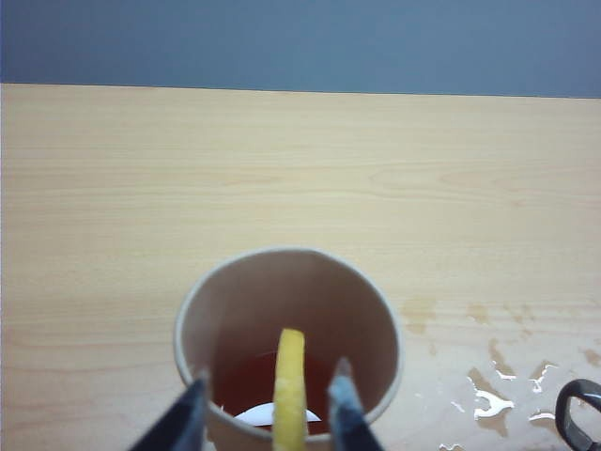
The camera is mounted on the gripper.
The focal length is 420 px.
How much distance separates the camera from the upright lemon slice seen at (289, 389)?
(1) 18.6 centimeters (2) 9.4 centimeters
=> (2) 9.4 centimeters
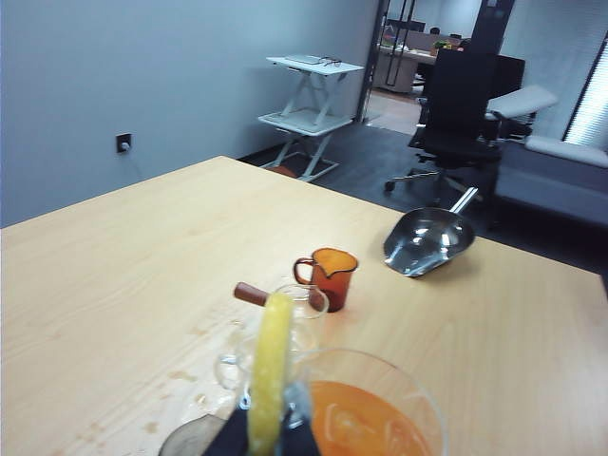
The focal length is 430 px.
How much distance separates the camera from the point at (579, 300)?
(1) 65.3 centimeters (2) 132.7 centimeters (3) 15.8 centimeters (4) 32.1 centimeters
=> (1) 65.3 centimeters
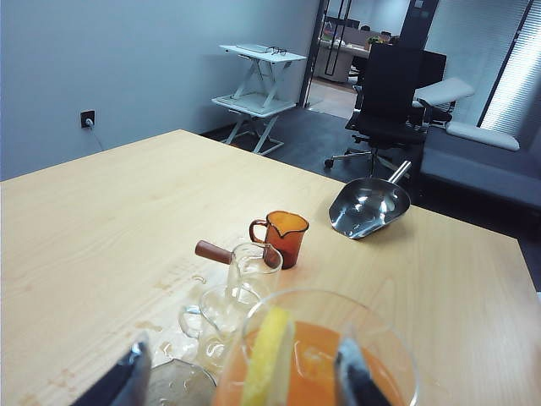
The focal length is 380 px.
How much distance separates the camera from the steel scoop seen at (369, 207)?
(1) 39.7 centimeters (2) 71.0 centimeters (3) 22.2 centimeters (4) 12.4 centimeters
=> (2) 71.0 centimeters
